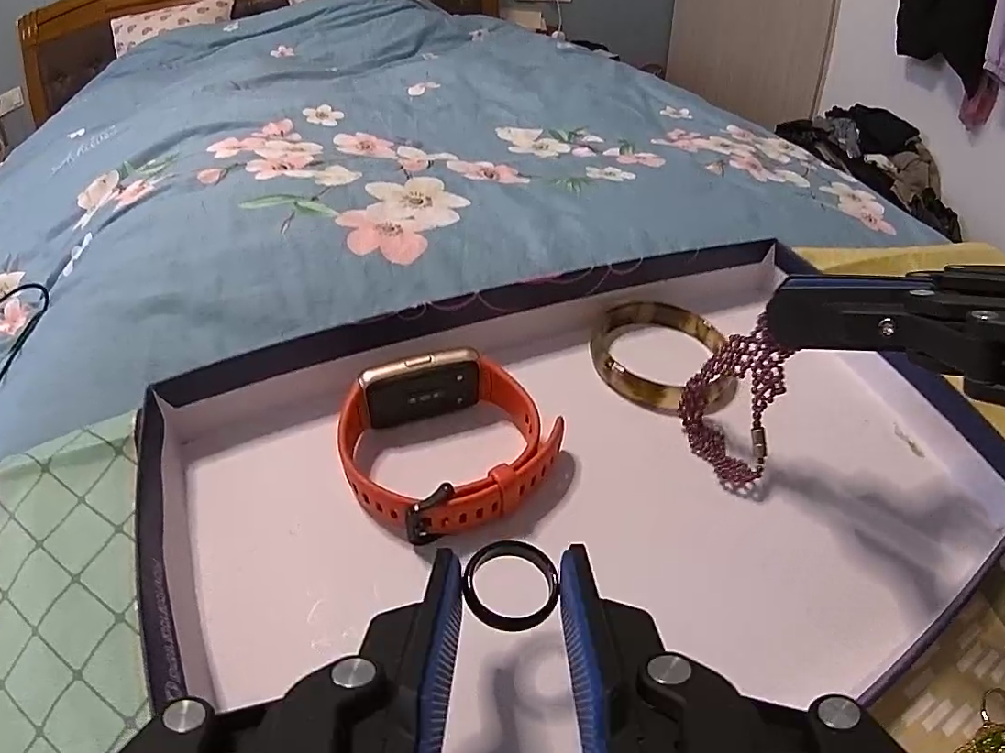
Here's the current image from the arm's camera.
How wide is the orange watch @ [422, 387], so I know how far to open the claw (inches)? 2.6 inches
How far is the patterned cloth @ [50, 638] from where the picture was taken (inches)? Looks like 5.2 inches.
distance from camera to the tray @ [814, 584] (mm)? Close to 161 millimetres.
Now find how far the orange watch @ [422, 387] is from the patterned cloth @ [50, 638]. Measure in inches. Best guess: 6.4 inches.
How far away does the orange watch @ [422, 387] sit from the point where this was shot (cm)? The orange watch @ [422, 387] sits about 19.3 centimetres away.
